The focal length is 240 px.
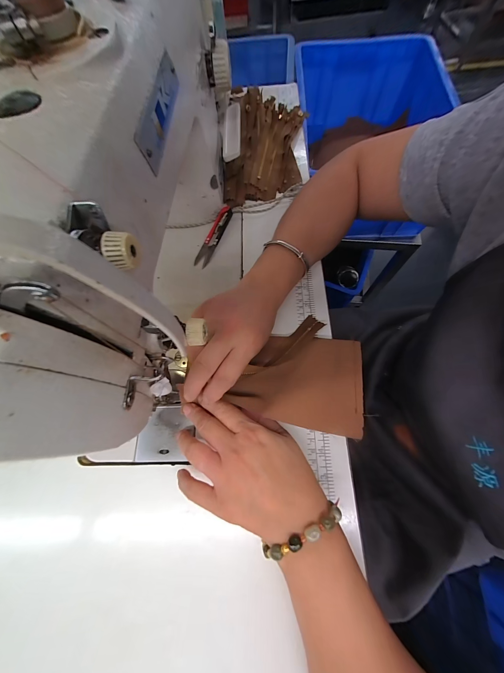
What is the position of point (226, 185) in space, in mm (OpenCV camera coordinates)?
(-41, -238, 379)

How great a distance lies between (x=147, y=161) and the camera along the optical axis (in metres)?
0.150

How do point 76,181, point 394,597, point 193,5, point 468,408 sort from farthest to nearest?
point 394,597 → point 193,5 → point 468,408 → point 76,181

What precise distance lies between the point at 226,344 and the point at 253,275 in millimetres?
100

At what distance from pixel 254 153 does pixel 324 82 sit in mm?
519

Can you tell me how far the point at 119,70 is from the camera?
0.134 meters

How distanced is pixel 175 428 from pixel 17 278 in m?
0.225

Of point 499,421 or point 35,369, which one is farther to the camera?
point 499,421

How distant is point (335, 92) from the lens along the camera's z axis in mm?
685

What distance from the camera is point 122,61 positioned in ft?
0.450

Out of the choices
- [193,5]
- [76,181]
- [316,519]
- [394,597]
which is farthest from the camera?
[394,597]

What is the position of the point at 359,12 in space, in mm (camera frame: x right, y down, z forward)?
(707, -2133, 1580)

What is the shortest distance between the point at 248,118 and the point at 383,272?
620mm

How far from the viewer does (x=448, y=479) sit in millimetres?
322

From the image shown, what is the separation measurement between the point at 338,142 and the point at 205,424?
880mm

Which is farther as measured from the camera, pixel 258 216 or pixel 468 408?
pixel 258 216

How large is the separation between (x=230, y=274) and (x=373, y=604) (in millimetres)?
349

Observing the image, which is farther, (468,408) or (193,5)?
(193,5)

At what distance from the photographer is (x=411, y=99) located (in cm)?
70.4

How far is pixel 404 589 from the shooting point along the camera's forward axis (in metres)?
0.301

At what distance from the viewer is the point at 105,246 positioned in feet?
0.295

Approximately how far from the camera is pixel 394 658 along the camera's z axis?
0.521 feet

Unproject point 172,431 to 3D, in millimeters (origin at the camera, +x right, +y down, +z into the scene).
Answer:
(-89, 107, 269)
